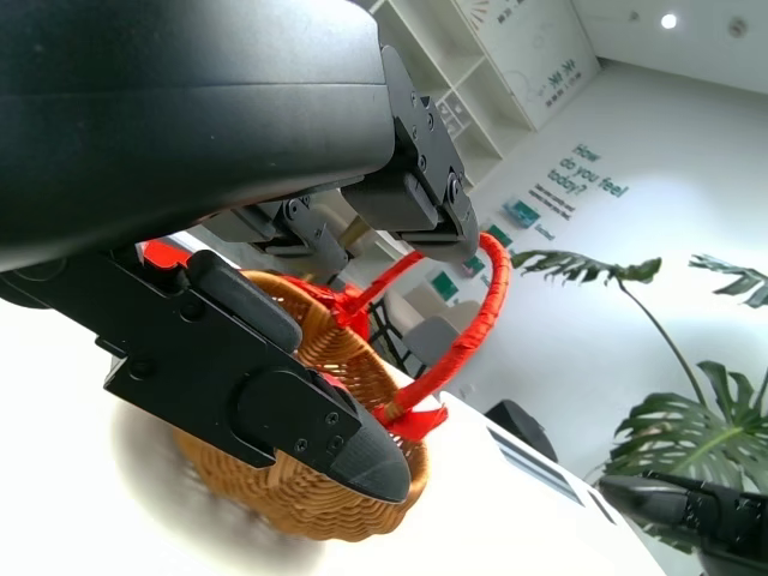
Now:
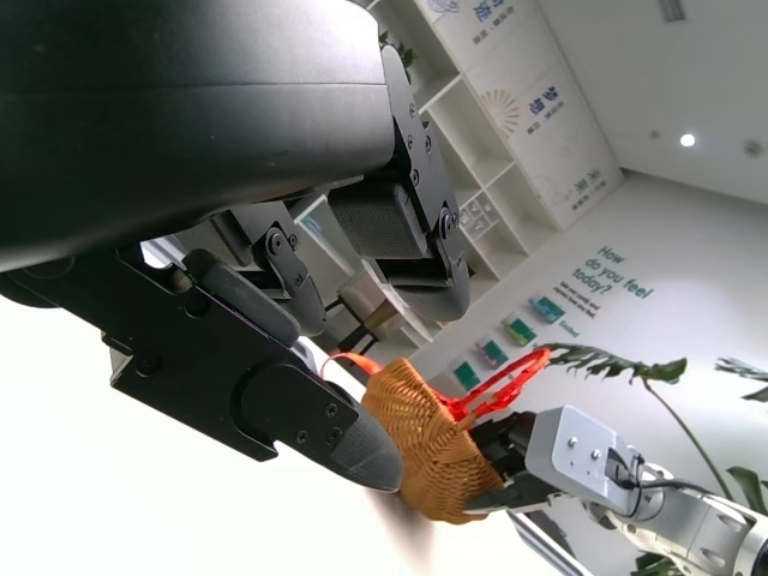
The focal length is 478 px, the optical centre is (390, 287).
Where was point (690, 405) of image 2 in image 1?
[663, 303]
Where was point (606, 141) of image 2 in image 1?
[582, 26]
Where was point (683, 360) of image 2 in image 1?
[657, 260]
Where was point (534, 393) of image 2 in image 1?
[513, 302]
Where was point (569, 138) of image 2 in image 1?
[542, 26]
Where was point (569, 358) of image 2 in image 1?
[546, 264]
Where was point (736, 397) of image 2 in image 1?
[707, 292]
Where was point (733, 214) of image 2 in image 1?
[712, 102]
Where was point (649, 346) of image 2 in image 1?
[623, 246]
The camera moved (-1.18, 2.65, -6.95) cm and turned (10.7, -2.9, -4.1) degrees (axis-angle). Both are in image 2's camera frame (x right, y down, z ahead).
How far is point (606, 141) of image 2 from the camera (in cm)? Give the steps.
In image 1: (582, 26)
Lens distortion: small
Corrected for the turn = (582, 26) rotated by (-10.7, 2.9, 4.1) degrees = (609, 142)
Parallax in x = 609 - 606 = 3 px, too small to triangulate
Depth by eye ≈ 390.4 cm
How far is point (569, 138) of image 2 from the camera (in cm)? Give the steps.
In image 1: (542, 26)
Lens distortion: small
Corrected for the turn = (542, 26) rotated by (-10.7, 2.9, 4.1) degrees = (571, 140)
Parallax in x = 571 - 569 = 2 px, too small to triangulate
Depth by eye ≈ 382.1 cm
